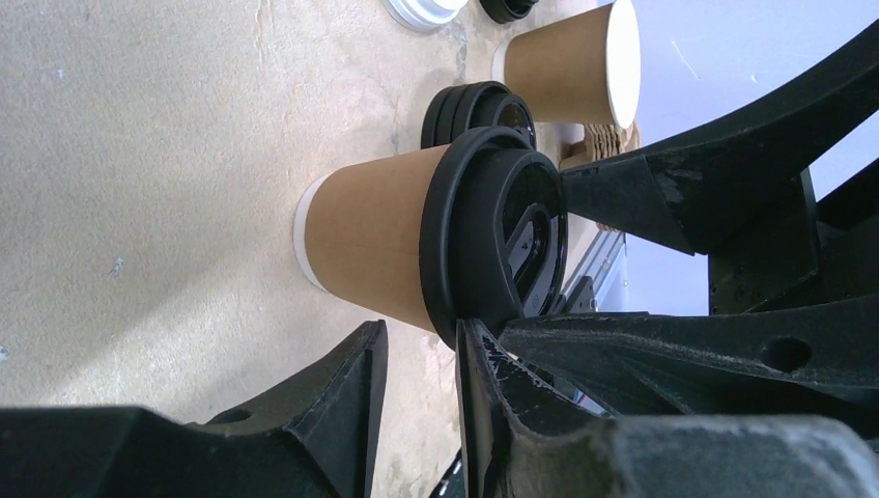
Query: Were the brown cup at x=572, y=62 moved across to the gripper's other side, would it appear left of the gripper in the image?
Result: yes
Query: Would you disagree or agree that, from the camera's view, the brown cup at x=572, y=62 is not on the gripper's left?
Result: agree
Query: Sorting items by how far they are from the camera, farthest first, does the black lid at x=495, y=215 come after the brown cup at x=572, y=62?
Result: yes
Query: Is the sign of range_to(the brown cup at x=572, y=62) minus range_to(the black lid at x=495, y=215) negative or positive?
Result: positive
